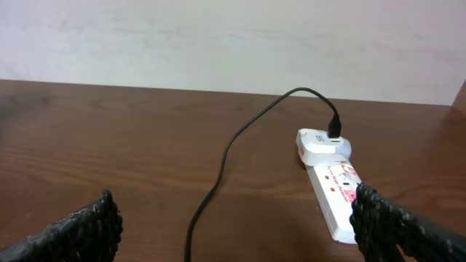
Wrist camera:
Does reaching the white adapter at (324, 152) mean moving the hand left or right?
Right.

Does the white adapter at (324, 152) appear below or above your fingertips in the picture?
Above.

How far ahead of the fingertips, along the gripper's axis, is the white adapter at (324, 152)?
0.217 m.

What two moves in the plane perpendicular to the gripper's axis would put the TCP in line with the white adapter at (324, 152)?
0.130 m to the right, 0.095 m down.

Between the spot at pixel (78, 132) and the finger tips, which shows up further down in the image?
The finger tips.

